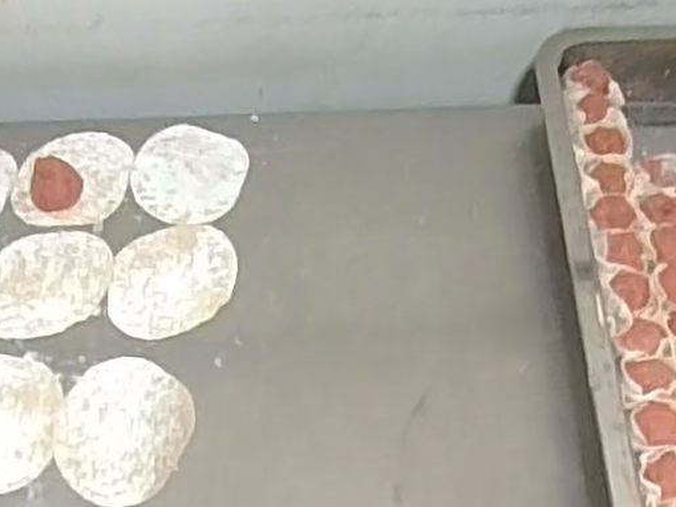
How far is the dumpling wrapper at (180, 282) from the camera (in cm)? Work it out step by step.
Edges: (110, 282), (236, 282)
Real size: about 8.2 cm
Size in the image = 236 - 110 = 126 px
Focal length: about 920 px
Distance = focal length * real size / size in the image = 920 * 8.2 / 126 = 59.9 cm
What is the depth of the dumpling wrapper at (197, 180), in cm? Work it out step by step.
Edges: (130, 172), (247, 172)
Real size: about 8.3 cm
Size in the image = 247 - 130 = 117 px
Distance = focal length * real size / size in the image = 920 * 8.3 / 117 = 65.3 cm
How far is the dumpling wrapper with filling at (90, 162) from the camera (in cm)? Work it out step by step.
Edges: (15, 179), (128, 179)
Real size: about 8.0 cm
Size in the image = 128 - 15 = 113 px
Distance = focal length * real size / size in the image = 920 * 8.0 / 113 = 65.1 cm
